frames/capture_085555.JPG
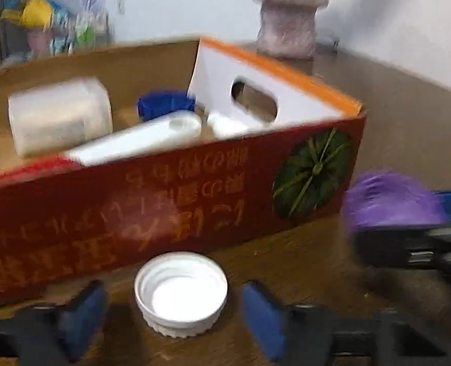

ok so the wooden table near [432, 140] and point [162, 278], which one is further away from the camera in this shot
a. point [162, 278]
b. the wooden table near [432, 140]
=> b
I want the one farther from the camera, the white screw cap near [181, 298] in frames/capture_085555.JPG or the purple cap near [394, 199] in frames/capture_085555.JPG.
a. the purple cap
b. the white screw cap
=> a
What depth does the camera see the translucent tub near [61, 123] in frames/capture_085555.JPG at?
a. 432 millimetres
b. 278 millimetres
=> b
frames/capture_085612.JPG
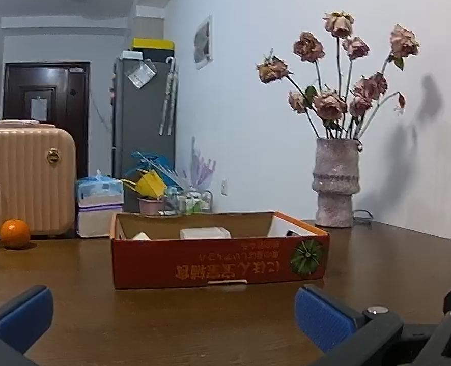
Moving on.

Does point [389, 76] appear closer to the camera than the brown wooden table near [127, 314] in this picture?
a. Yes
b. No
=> b
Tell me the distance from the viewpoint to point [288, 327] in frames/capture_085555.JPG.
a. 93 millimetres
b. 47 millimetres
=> a
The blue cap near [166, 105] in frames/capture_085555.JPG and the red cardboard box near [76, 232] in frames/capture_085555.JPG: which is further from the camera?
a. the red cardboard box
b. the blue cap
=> b
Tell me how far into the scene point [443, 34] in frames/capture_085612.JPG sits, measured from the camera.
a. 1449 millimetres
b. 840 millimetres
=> b
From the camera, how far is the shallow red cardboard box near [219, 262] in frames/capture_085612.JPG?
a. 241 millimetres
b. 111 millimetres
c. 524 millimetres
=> c
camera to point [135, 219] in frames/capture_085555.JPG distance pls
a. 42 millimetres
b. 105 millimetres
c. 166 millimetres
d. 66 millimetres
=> c
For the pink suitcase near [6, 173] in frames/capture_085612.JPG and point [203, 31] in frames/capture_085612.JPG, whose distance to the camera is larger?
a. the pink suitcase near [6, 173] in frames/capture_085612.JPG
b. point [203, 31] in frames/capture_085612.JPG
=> b
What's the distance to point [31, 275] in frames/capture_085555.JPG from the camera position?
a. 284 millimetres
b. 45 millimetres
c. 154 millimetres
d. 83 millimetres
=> c
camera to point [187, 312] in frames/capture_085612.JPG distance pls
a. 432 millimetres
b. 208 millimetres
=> a
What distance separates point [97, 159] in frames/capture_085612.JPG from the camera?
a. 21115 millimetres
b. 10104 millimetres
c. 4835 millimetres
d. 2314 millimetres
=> c
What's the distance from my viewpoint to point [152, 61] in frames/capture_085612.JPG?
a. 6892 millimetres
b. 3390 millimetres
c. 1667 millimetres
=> b
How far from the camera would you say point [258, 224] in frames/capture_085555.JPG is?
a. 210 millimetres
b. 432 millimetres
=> a
